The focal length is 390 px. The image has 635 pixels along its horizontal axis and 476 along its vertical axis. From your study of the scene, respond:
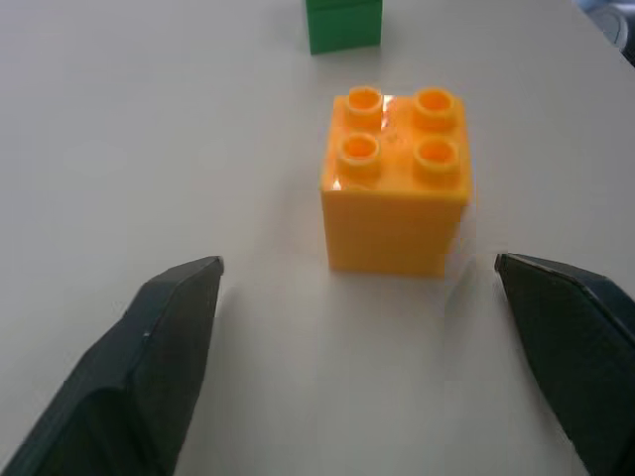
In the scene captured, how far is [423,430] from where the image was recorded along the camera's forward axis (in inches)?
3.37

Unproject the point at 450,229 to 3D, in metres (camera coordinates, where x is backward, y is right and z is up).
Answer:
(-0.088, 0.030, 0.002)

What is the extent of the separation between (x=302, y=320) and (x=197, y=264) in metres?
0.031

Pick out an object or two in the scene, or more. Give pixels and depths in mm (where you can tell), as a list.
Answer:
- yellow cube (396,185): 83 mm
- table (149,150)

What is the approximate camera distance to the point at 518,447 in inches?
3.20

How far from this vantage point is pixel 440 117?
8.9cm

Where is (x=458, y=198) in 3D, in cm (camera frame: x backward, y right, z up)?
(-8.0, 2.9, 0.8)

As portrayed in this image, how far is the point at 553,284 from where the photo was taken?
3.02 inches

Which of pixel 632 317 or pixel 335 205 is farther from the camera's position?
pixel 335 205

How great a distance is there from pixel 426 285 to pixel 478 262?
0.016 m

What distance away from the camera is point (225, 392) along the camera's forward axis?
0.307 ft

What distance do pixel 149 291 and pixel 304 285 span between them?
4.7 cm

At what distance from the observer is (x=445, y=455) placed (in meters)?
0.082

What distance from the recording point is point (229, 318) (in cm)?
10.5

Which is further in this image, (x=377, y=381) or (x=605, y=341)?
(x=377, y=381)

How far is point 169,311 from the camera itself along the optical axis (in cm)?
6.7

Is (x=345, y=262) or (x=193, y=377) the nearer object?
(x=193, y=377)

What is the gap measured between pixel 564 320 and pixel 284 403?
62mm
